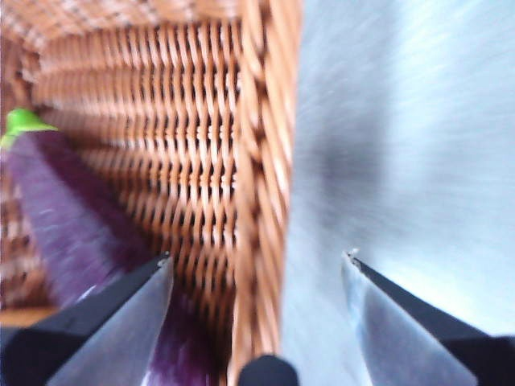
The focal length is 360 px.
Prompt: How much up or down, in gripper terms, separates the jaws' aim from the eggplant at (72,218)?
Response: up 0.4 inches

Prompt: How much do the fingers need to go left or right to get in line with the eggplant at (72,218)?
A) right 3.0 inches B) left 3.0 inches
Response: B

Prompt: how far ahead along the gripper direction is the eggplant at (72,218)
Response: 0.6 inches

